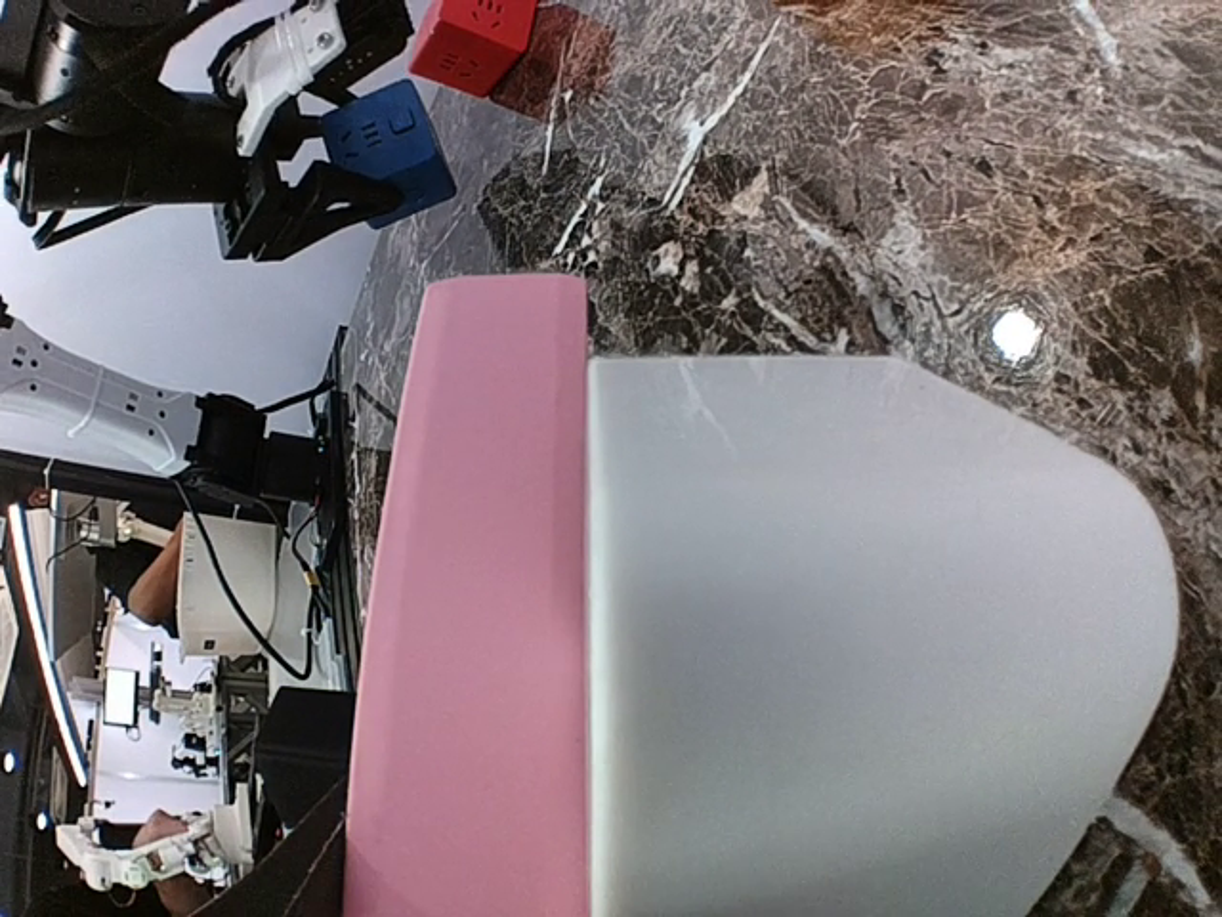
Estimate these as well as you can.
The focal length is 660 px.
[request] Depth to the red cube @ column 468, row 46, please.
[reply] about 33cm
